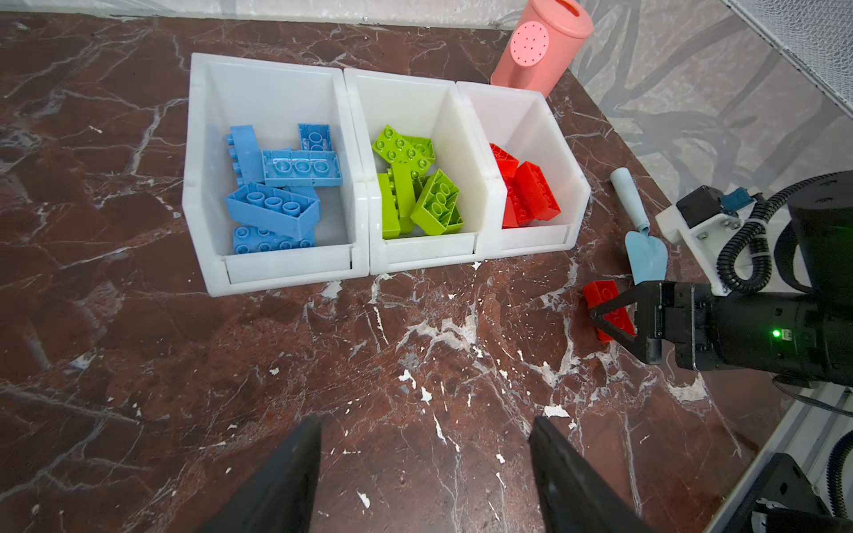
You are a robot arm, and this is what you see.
depth from camera for the red plastic lego brick at (599, 291)
(A) 0.124 meters
(B) 0.344 meters
(C) 0.074 meters
(D) 0.206 meters
Answer:
B
Quick one: lateral offset from the jaws to the red plastic lego brick at (599, 291)?
(A) right 0.205 meters
(B) left 0.205 meters
Answer:
A
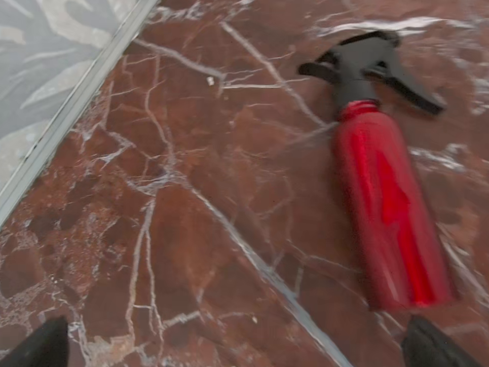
depth from camera for the red spray bottle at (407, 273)
(A) 0.544 meters
(B) 0.311 meters
(C) 0.954 meters
(D) 0.177 meters
Answer:
D
Quick one: lateral offset from the jaws to the red spray bottle?
(A) left 0.091 meters
(B) right 0.091 meters
Answer:
B
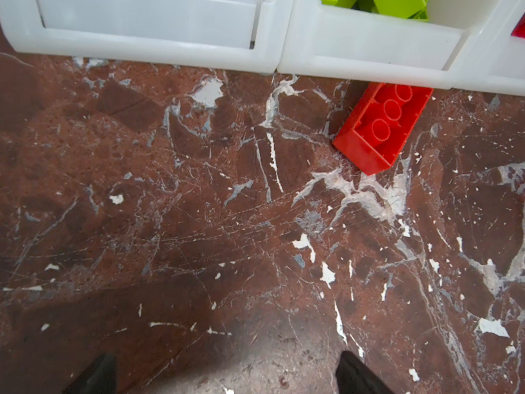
depth from camera for the red plastic lego brick at (375, 132)
(A) 0.115 meters
(B) 0.164 meters
Answer:
B
Quick one: lateral offset from the jaws to the red plastic lego brick at (375, 132)?
(A) right 0.093 meters
(B) left 0.093 meters
Answer:
A
